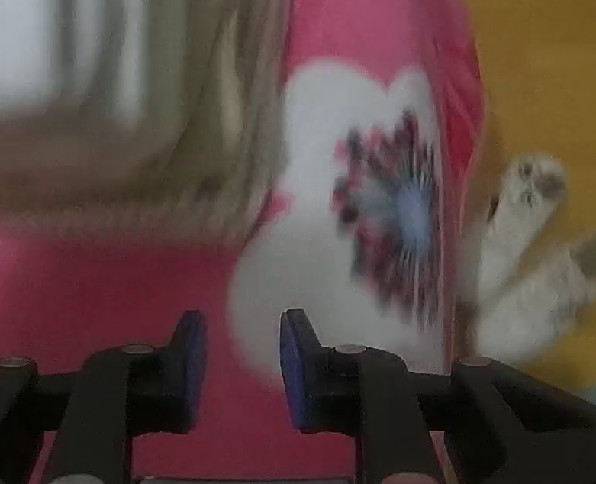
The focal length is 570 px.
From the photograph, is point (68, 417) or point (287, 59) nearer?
point (68, 417)

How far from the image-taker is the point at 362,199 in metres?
0.32

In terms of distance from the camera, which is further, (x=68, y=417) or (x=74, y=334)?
(x=74, y=334)

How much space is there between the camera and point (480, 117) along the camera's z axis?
1.700 feet

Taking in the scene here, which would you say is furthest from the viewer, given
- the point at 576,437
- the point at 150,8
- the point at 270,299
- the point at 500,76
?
the point at 500,76

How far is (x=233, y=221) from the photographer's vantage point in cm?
30.7

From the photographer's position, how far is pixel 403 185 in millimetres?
341

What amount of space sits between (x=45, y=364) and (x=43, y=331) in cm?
2.1

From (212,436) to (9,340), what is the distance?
0.15m

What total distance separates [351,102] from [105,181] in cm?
15.6

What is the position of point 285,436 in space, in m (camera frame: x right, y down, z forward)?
(-0.005, 0.097, 0.272)

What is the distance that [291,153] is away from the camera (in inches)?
12.92

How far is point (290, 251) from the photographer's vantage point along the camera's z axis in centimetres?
30.9

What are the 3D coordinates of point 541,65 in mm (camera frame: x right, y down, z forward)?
(434, -299, 903)

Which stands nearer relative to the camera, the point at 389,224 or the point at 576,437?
the point at 576,437

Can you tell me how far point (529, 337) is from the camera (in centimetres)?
70.3

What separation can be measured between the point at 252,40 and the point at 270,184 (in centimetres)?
8.3

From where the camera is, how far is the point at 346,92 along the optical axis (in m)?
0.34

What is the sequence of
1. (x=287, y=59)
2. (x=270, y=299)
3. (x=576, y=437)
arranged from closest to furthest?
1. (x=576, y=437)
2. (x=270, y=299)
3. (x=287, y=59)

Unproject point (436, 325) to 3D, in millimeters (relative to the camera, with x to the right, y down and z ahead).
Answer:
(86, 53, 346)

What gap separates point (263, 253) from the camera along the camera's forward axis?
0.31 m

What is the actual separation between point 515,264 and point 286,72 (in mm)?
510

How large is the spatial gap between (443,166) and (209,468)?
0.893ft
